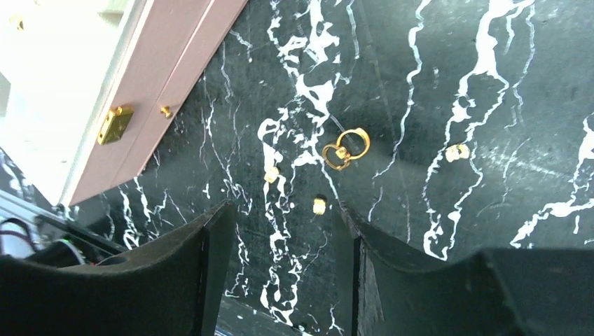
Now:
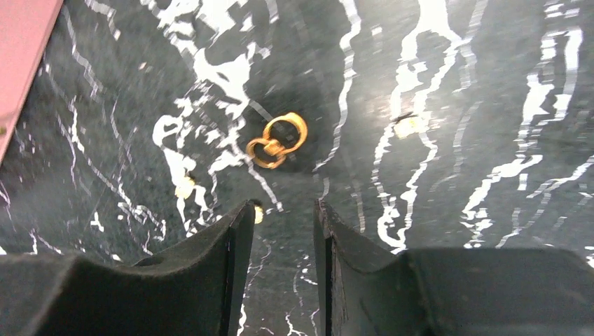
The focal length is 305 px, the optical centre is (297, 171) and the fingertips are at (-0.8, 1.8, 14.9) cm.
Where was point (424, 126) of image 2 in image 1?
[471, 154]
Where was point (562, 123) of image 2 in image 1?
out of view
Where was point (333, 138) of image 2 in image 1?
[392, 153]
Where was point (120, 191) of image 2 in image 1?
[227, 170]
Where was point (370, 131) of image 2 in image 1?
[424, 152]
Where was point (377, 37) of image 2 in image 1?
[434, 76]
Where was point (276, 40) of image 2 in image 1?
[356, 72]
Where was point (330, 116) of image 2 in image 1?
[391, 135]
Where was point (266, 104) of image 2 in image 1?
[342, 119]
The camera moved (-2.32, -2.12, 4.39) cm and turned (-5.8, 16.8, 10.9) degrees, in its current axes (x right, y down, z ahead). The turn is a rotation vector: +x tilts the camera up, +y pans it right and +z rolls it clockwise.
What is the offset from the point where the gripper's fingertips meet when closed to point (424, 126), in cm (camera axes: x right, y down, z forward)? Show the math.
Match in image 1: (471, 154)
Lens distortion: small
With the camera's turn undone = (471, 154) rotated by (5.8, -16.8, -10.9) degrees = (361, 105)
Disparity in x = 361 − 424 = -63 px
Pixels from centre = 361 − 297 = 64 px
Depth = (focal length × move right − pixels from centre × move ahead) / disparity = (305 × (-2.32) − 64 × 4.39) / (-63) = (-707.6 − 280.96) / (-63) = -988.56 / (-63) = 15.7 cm
Right of the camera = (x − centre x) × depth / focal length = (424 − 297) × 15.7 / 305 = 6.5 cm
Down from the camera = (y − centre y) × depth / focal length = (126 − 171) × 15.7 / 305 = -2.3 cm
Offset = (right, down, depth) − fingertips = (6.5, -2.3, 15.7) − (-0.8, 1.8, 14.9) = (7.3, -4.1, 0.8) cm
If I closed now, would that point be between the fingertips? no
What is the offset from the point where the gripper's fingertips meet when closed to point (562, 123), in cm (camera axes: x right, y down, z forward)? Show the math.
Match in image 1: out of view, so can't triangulate
Depth ≈ 15.6 cm
Right of the camera ≈ 13.8 cm
Down from the camera ≈ -2.5 cm
Offset = (right, down, depth) − fingertips = (13.8, -2.5, 15.6) − (-0.8, 1.8, 14.9) = (14.6, -4.3, 0.7) cm
If I closed now, would that point be between the fingertips? no
